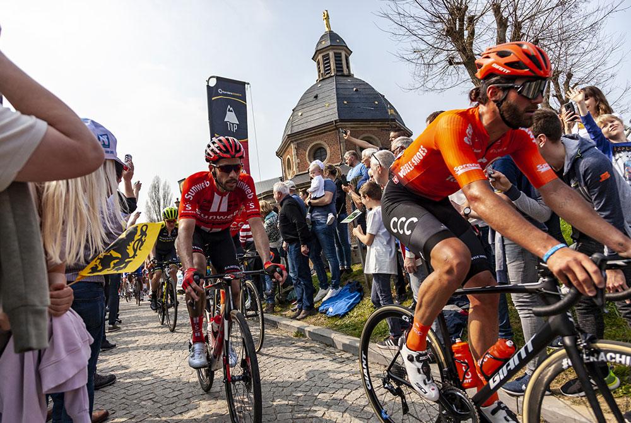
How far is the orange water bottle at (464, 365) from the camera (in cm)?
257.8
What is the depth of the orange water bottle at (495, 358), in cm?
233.0
